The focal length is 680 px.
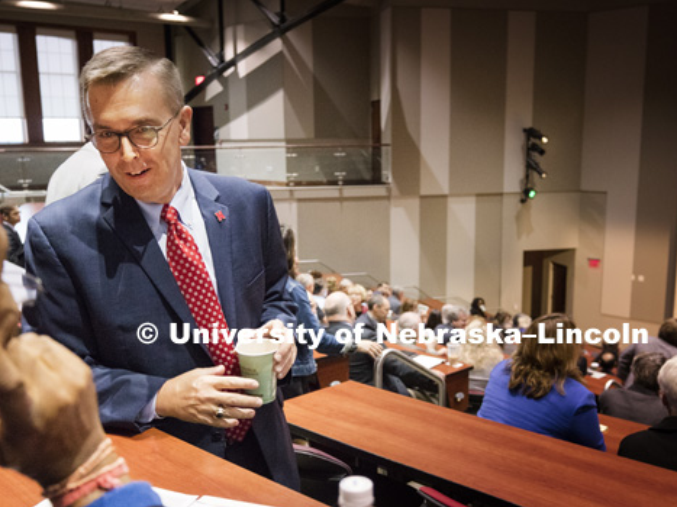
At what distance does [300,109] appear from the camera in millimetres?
12886

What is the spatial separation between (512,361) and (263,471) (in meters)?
1.77

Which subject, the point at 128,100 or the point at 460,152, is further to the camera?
the point at 460,152

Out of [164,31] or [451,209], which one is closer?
[451,209]

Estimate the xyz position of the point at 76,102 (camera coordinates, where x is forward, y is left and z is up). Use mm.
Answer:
(13684, 5055, 2892)

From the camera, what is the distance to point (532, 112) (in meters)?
12.5

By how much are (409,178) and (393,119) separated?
1.05 metres

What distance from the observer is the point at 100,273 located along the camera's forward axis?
4.83 feet

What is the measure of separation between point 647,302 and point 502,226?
9.36ft

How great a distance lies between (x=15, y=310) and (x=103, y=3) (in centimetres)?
1387

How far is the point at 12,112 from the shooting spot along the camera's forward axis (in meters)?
13.0

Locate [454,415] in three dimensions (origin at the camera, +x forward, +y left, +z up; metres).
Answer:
(2.08, -0.36, -0.50)

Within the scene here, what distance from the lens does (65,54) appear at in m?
13.5

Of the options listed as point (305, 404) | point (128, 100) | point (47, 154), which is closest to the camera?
point (128, 100)

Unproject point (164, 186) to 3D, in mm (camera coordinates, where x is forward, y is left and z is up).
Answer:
(1542, 383, 145)

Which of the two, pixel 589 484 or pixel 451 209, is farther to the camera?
pixel 451 209

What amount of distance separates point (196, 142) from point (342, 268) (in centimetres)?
464

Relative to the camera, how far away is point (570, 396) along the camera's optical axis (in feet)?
9.25

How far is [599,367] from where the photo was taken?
7.33m

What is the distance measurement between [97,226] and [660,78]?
1209 cm

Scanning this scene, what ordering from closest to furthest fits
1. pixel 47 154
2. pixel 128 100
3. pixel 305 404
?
pixel 128 100
pixel 305 404
pixel 47 154

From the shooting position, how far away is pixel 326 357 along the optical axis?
5.12 metres

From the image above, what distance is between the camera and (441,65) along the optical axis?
39.3ft
